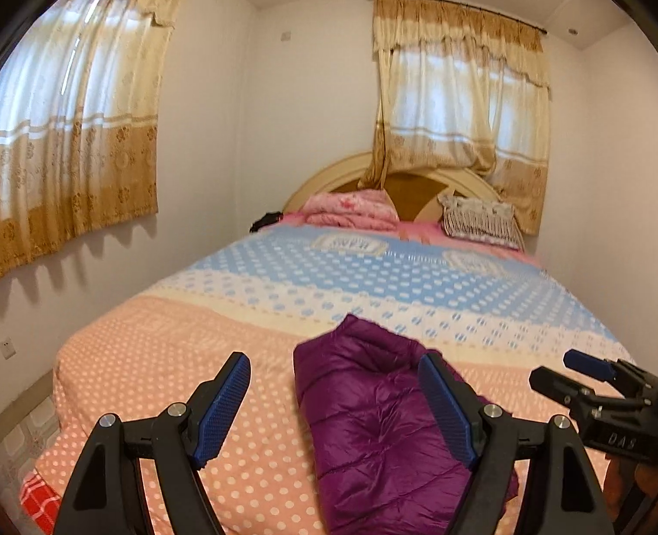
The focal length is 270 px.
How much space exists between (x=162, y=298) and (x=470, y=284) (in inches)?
36.71

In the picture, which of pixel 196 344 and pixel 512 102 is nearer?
pixel 196 344

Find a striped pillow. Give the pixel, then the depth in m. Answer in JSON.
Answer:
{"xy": [481, 223], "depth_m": 1.496}

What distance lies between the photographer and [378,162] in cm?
175.3

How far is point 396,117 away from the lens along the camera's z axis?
1.635 metres

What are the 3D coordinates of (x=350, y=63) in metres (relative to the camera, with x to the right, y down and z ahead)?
(0.154, -1.569, 1.622)

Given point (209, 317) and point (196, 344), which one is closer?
point (196, 344)

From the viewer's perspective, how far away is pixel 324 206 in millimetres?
1530

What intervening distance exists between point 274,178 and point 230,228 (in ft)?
1.920

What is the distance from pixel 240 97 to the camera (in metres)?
1.916

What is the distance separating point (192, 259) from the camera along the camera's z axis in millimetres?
1833

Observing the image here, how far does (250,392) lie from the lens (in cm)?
35.8

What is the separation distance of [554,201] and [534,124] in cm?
59.8

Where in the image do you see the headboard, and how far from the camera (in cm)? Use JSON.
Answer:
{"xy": [418, 188], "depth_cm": 176.4}

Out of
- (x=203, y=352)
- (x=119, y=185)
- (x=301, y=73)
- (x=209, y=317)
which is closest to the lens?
(x=203, y=352)

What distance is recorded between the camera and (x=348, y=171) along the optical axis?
1891 millimetres

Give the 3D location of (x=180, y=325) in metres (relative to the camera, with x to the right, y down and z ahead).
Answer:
(-0.315, 0.118, 0.497)

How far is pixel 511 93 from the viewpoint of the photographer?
1.307 m

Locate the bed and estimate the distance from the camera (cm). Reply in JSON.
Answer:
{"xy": [157, 375], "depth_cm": 35.2}

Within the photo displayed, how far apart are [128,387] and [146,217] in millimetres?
1404

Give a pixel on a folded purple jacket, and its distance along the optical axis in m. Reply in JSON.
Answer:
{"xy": [373, 428], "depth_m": 0.246}
